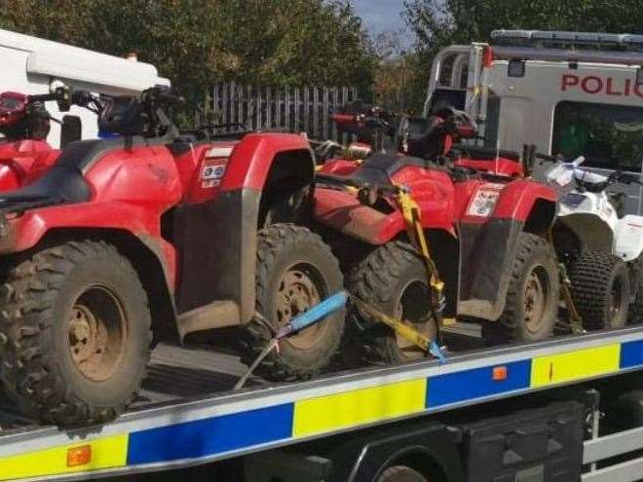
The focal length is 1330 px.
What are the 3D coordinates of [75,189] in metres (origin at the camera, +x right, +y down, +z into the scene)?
(-0.85, -0.18, 4.57)

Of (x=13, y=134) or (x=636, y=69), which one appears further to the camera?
(x=636, y=69)

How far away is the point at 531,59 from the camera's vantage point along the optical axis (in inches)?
381

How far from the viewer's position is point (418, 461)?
235 inches

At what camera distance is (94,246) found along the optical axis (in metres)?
4.36

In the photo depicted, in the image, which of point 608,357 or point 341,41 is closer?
point 608,357

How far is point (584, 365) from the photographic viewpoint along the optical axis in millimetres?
6930

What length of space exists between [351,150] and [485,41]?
10.3m

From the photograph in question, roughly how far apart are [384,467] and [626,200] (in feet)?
14.2

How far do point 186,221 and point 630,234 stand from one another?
13.1ft

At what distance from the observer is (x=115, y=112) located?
5.22m

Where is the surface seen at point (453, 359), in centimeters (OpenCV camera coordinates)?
(58, 52, 587)

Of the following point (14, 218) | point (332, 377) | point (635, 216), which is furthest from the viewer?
point (635, 216)

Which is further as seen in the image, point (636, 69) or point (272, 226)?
point (636, 69)

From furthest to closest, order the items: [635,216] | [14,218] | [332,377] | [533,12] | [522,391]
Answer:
[533,12], [635,216], [522,391], [332,377], [14,218]

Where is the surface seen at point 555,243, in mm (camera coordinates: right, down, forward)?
(1370, 17, 7850)

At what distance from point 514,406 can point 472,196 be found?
3.67ft

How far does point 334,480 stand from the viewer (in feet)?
17.7

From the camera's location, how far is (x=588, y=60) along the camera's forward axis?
364 inches

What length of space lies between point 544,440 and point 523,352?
69 cm

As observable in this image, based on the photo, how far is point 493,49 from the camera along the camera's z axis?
9725 mm

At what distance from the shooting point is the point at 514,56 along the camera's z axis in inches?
380

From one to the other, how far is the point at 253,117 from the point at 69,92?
31.5ft
